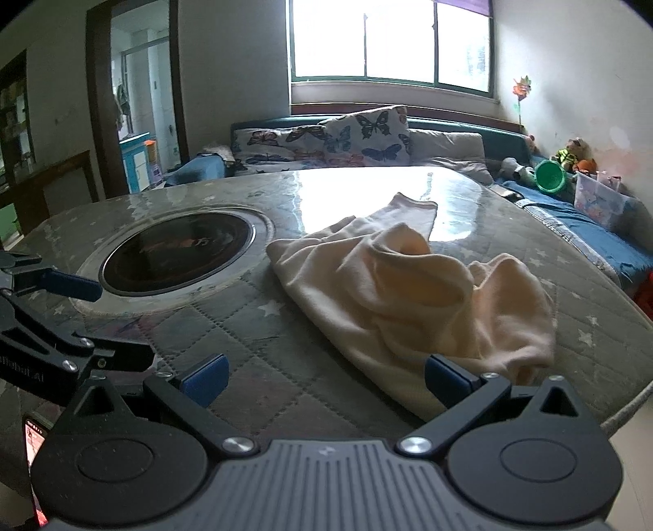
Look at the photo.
Work out whether point (314, 68) or point (306, 375) is the more distant one.
A. point (314, 68)
B. point (306, 375)
-> A
Work out how far point (489, 81) is from the camera's viewpoint.
A. 0.51 meters
B. 1.08 meters
C. 2.25 meters
D. 0.25 meters
-> C
Which sits in front relative to the camera, point (358, 123) or point (419, 61)?
A. point (419, 61)
B. point (358, 123)
-> B
which is nearer, point (275, 393) or point (329, 241)
A. point (329, 241)
B. point (275, 393)
-> B
